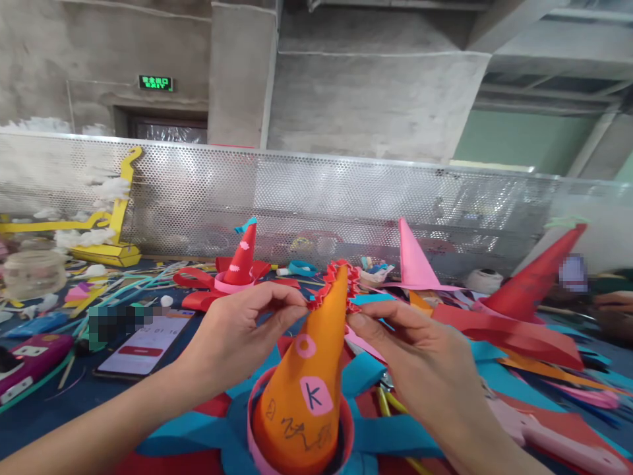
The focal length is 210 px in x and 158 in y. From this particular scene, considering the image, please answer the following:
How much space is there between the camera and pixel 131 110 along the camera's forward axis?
1.528 meters

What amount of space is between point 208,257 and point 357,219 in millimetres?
536

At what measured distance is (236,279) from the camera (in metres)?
0.505

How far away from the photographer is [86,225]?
1.772 ft

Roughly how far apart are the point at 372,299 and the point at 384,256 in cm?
26.8

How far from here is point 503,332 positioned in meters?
0.490

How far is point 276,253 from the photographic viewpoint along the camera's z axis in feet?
2.578

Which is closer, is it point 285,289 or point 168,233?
point 285,289

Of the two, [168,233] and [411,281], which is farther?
[168,233]

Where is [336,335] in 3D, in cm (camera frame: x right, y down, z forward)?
(1.6, 11.2, 18.6)

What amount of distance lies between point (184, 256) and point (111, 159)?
454mm

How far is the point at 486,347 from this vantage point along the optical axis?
449 mm

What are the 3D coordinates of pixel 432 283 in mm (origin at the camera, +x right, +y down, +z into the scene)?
(311, 170, 653)

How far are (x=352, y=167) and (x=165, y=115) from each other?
6.927 ft

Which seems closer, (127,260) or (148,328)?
(148,328)

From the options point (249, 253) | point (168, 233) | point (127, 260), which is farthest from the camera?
point (168, 233)

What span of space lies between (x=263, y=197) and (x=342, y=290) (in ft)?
1.858

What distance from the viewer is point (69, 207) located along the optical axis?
0.531m

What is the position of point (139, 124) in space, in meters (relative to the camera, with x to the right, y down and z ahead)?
(-1.748, -1.503, 1.752)

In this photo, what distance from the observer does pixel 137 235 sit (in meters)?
0.721

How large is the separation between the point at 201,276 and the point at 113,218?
0.382m

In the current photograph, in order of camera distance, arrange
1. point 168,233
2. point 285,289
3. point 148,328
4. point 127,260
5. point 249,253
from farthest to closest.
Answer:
point 168,233, point 127,260, point 249,253, point 148,328, point 285,289

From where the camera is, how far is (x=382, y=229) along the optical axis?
74.5 centimetres
